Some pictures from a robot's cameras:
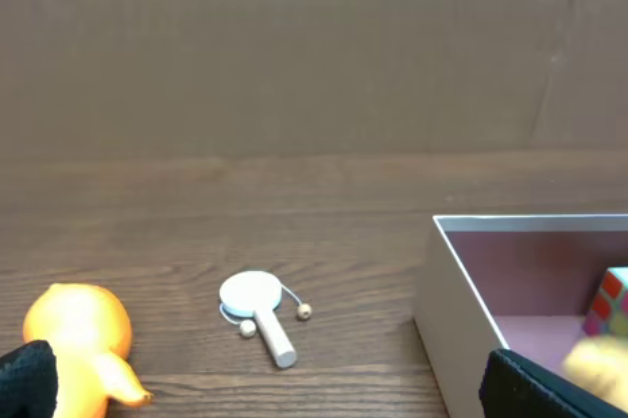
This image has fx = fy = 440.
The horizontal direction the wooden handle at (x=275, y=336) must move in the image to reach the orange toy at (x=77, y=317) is left.
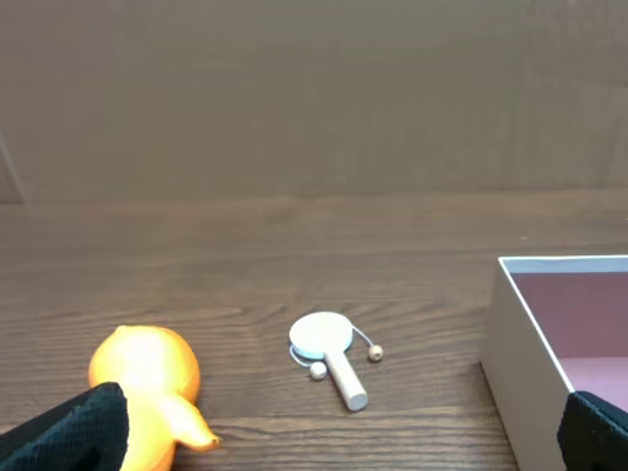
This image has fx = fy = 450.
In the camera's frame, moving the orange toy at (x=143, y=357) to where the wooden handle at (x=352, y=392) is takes 5 in right, 1 in down and 1 in forward.
